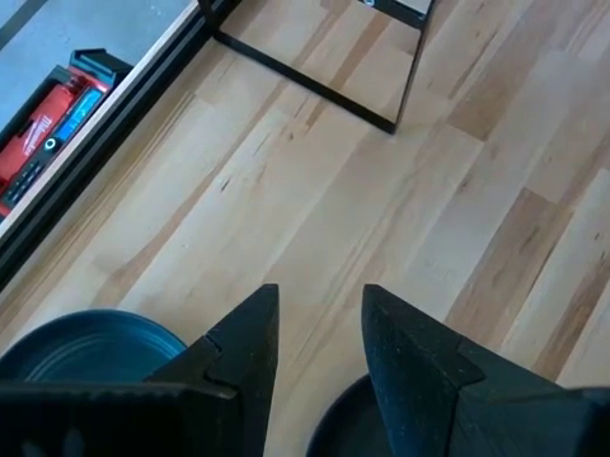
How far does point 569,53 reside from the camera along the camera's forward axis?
384 mm

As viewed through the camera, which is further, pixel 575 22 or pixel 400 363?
pixel 575 22

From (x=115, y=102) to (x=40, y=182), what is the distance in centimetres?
9.8

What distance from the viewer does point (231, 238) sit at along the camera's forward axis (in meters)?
0.350

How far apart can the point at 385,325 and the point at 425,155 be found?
0.991 ft

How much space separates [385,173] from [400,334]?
29.4 centimetres

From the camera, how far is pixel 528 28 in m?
0.393

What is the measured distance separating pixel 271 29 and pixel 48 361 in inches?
14.04

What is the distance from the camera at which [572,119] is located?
0.365 m

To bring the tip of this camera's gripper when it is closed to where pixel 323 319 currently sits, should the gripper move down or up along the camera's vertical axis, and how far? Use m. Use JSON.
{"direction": "down", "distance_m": 0.052}

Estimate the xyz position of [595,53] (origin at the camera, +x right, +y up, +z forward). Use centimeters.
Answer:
(26.3, 15.9, 38.2)

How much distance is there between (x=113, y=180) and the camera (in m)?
0.369

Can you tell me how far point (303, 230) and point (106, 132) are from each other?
0.201 metres

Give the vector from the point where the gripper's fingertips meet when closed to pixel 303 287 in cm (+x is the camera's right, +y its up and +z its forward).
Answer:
(-0.7, -2.8, 22.6)

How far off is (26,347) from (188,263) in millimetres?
136

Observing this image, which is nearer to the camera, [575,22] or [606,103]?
[606,103]

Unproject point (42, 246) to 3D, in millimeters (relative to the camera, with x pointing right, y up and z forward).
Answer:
(-234, -16, 354)

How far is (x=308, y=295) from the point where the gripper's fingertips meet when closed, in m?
0.227

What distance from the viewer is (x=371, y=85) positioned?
15.12 inches

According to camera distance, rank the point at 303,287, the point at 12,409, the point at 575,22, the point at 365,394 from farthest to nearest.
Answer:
the point at 575,22 → the point at 303,287 → the point at 365,394 → the point at 12,409

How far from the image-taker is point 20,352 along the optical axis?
0.984 feet

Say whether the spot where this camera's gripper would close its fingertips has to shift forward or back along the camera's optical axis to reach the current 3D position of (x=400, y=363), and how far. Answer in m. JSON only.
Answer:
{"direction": "back", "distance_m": 0.031}

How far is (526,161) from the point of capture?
35.6 centimetres

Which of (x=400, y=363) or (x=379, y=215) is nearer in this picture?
(x=400, y=363)

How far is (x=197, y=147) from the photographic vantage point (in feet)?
1.230

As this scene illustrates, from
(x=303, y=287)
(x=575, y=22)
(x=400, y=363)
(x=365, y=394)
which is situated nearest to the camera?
(x=400, y=363)

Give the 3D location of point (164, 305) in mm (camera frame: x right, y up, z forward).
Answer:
(-117, -64, 336)
